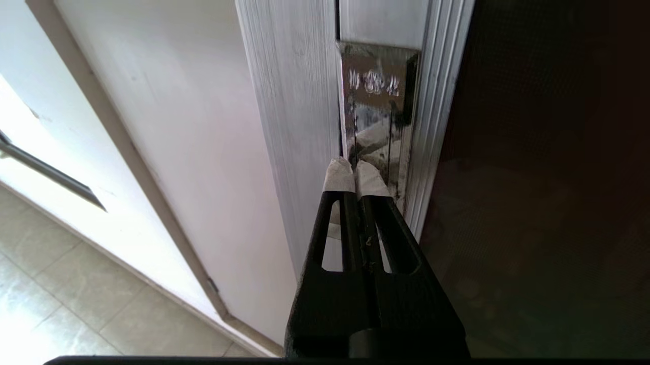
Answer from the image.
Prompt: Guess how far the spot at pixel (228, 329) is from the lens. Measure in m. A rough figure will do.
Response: 1.38 m.

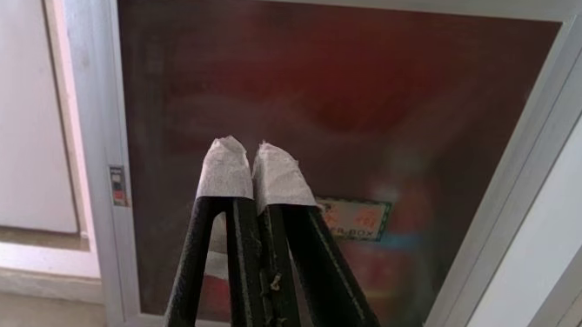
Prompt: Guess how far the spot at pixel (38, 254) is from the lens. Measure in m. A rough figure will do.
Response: 1.26 m.

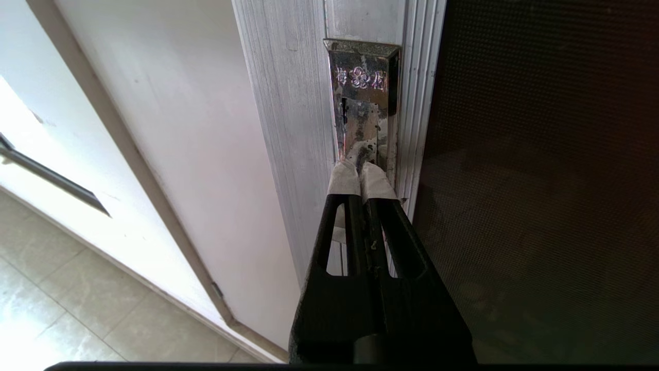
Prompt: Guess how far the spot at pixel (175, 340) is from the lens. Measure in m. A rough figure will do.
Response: 1.51 m.

